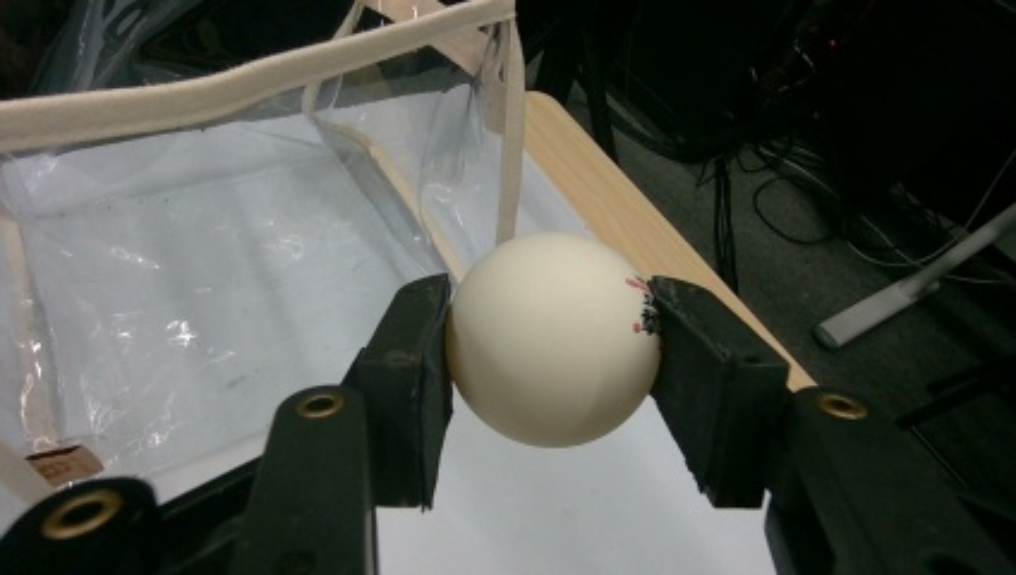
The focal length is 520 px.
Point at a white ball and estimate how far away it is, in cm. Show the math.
Location: (552, 341)
Edges: (552, 233), (552, 444)
Size in the image = 444 - 233 = 211 px
True size ~ 3.7 cm
Depth = focal length * true size / size in the image = 520 * 3.7 / 211 = 9.1 cm
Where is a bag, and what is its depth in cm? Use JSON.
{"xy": [231, 202], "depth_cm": 37.7}
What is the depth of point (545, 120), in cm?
54.2
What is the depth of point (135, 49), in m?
0.30
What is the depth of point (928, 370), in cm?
126.4
